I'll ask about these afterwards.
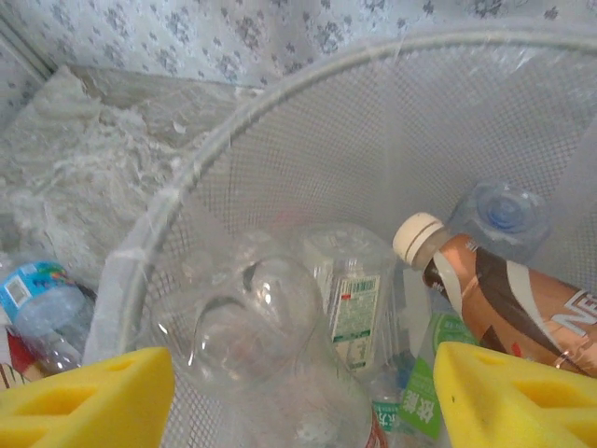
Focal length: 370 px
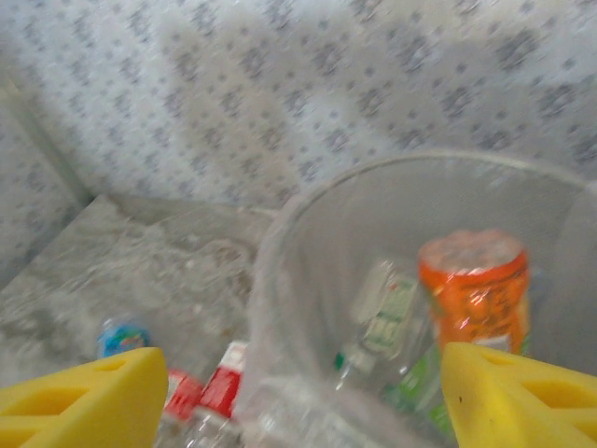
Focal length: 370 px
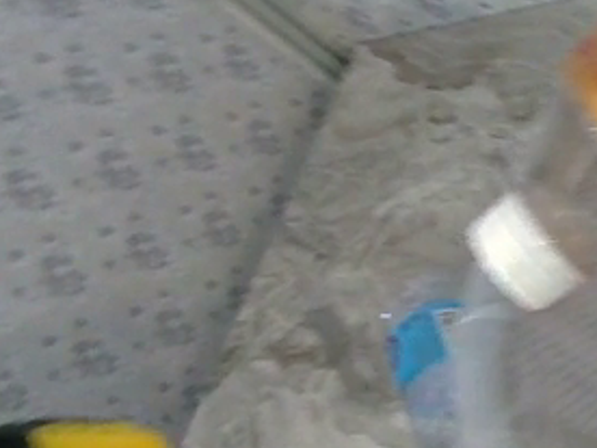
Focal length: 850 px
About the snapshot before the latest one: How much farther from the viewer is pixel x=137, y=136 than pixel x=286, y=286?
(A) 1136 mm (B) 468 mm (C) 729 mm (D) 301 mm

B

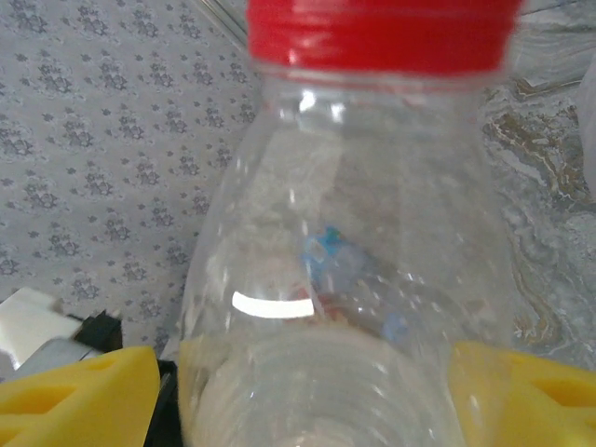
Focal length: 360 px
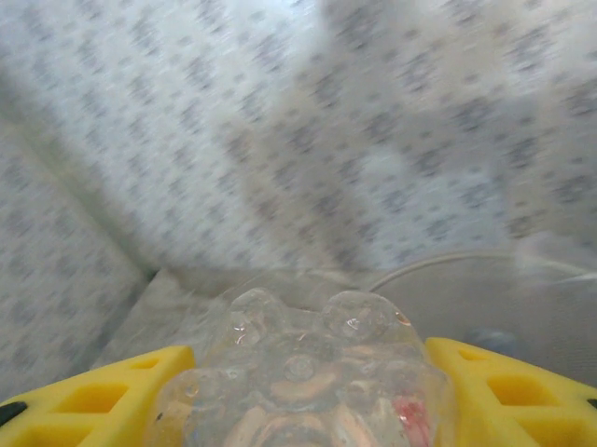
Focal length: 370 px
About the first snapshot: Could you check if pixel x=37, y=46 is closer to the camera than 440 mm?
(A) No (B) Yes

A

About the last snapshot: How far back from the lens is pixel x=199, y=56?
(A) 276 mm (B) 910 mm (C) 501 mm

C

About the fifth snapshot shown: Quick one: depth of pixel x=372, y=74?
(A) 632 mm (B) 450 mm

B

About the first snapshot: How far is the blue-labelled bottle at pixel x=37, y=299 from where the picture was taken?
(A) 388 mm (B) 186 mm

A

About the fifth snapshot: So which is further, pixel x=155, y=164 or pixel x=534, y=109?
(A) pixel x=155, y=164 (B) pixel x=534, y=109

A

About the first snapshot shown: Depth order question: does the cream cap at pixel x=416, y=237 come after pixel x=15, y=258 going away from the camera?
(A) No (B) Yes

A

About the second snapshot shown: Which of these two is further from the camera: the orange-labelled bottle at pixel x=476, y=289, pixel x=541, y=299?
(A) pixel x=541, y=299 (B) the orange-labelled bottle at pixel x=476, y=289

A

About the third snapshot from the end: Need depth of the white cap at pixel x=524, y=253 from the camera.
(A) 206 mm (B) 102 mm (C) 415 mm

A

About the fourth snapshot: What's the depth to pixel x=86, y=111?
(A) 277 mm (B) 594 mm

B

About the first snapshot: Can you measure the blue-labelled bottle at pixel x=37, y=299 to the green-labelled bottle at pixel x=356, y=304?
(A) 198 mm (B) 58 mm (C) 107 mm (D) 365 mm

D

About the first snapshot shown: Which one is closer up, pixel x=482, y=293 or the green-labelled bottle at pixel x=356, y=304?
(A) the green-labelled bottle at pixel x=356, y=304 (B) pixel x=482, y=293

B

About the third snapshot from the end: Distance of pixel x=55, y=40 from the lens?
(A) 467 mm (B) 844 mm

B

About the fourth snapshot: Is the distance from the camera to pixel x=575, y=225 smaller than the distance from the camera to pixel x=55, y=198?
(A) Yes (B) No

A

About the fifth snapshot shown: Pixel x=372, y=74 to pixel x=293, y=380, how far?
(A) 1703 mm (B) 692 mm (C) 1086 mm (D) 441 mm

D

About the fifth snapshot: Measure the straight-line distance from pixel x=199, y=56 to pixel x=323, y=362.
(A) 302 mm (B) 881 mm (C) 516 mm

C

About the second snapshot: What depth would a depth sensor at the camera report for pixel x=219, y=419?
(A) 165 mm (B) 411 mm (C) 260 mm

B

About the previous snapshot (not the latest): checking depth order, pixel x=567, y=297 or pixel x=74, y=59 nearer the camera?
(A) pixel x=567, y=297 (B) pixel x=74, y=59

A

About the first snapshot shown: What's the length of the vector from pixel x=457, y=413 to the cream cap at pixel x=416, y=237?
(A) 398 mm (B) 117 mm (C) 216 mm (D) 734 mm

B

